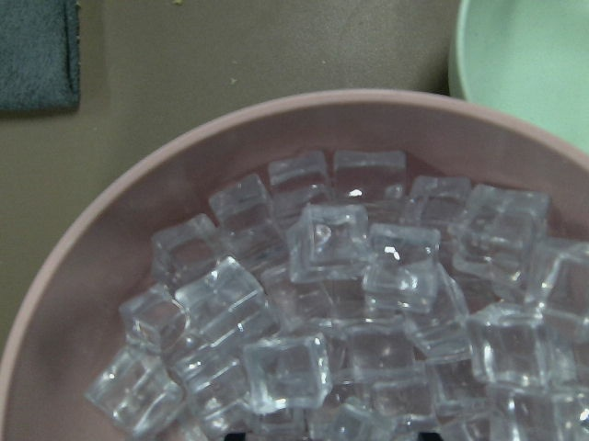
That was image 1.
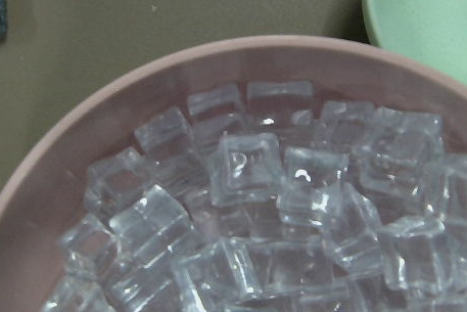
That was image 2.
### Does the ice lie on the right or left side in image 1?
right

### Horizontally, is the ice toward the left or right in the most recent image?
right

